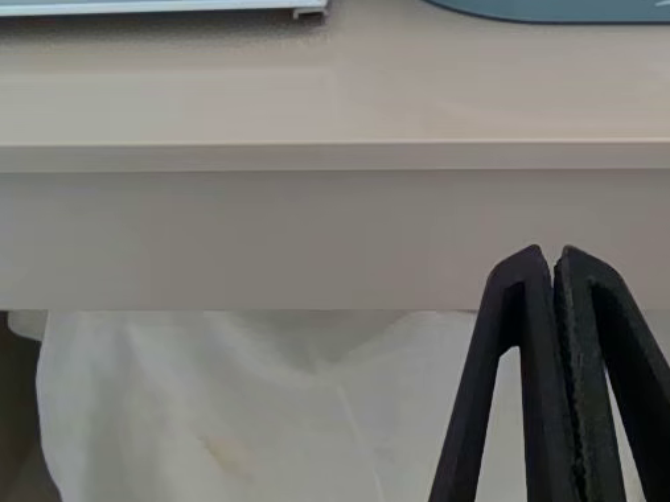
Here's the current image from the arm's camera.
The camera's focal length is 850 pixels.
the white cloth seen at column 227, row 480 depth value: 67 cm
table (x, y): column 424, row 229
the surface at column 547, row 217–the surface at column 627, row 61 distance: 10 cm
